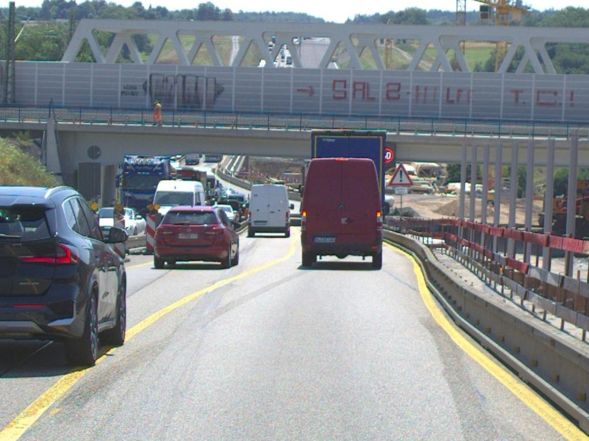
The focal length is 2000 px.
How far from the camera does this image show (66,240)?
55.0 ft

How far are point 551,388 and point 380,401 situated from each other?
193 cm

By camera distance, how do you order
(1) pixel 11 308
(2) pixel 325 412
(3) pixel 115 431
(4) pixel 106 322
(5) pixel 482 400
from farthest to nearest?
(4) pixel 106 322, (1) pixel 11 308, (5) pixel 482 400, (2) pixel 325 412, (3) pixel 115 431

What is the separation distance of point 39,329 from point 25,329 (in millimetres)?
112

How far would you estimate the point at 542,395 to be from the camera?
15858 mm

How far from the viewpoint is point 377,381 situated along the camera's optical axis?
660 inches

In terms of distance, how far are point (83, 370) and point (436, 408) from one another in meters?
3.93

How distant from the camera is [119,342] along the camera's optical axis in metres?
19.9

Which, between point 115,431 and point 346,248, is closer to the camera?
point 115,431

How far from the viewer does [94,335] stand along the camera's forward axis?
55.9ft

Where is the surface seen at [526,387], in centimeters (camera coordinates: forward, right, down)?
(1646, 192, 137)

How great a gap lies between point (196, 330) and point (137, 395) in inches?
301

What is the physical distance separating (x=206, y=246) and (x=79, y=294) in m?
28.5

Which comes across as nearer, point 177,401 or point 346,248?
point 177,401

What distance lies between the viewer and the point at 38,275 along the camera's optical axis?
655 inches

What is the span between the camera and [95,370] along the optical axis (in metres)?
17.2

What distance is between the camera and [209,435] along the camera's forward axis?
41.9ft

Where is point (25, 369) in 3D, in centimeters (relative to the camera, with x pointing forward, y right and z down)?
(1724, -232, 128)

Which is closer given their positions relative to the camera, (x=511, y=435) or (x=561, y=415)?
(x=511, y=435)

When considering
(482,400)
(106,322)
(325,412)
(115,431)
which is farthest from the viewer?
(106,322)

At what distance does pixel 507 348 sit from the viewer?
20766mm

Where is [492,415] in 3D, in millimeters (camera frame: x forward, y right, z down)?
(14398, 1430, 1397)

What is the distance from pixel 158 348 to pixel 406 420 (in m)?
6.30
